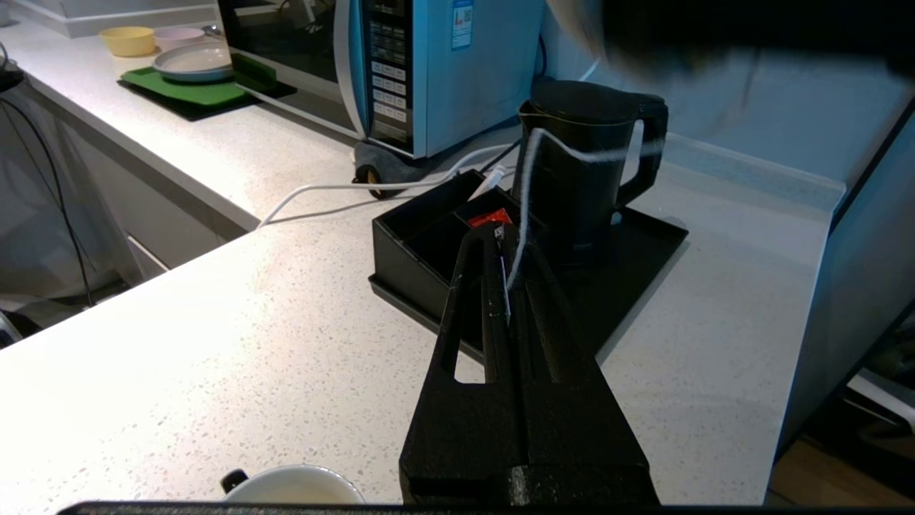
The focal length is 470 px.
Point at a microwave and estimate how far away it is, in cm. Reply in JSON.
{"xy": [404, 72], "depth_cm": 62.6}
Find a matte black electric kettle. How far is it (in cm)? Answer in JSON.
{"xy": [586, 111], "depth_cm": 47.3}
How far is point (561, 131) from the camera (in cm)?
47.0
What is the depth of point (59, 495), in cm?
33.2
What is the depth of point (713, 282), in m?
0.562
